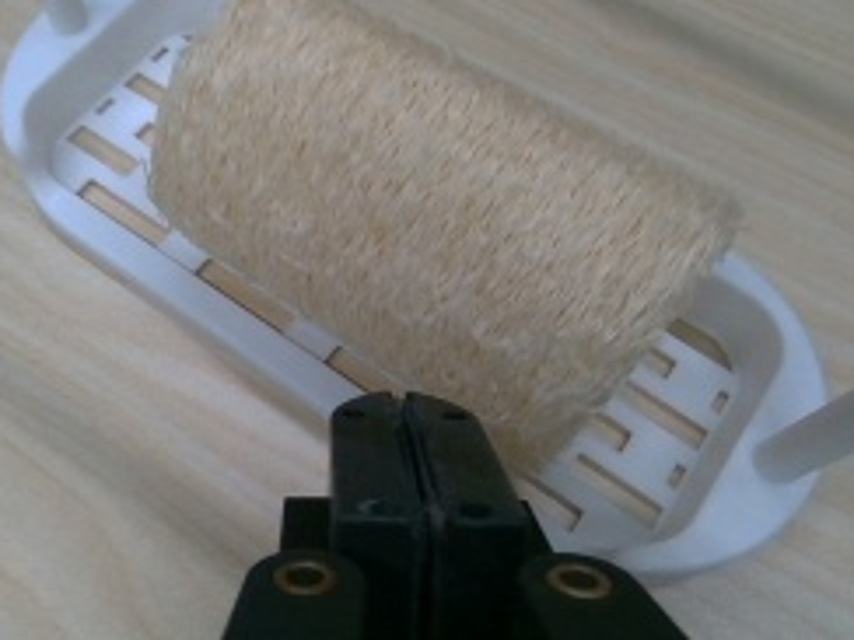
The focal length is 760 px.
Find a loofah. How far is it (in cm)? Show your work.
Location: (477, 236)
Endpoints: (196, 38), (647, 347)
Apparent size = √((647 − 196)² + (347 − 38)²) = 547 px
Actual size ≈ 7.8 cm
Distance = focal length × actual size ÷ apparent size = 760 × 7.8 ÷ 547 = 10.8 cm
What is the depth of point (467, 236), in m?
0.10
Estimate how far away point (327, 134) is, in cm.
10.7
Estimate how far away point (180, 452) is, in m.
0.14
